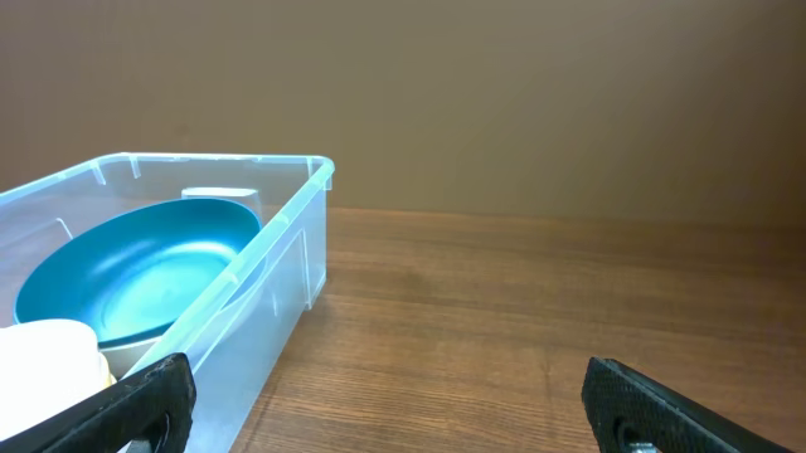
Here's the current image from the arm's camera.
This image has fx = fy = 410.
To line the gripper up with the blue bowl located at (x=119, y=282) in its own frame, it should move 28.1 cm left and 14.8 cm down.
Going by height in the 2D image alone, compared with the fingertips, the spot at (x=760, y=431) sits lower.
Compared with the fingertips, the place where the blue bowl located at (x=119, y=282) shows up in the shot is higher.
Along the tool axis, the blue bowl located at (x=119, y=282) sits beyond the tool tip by 27.0 cm.
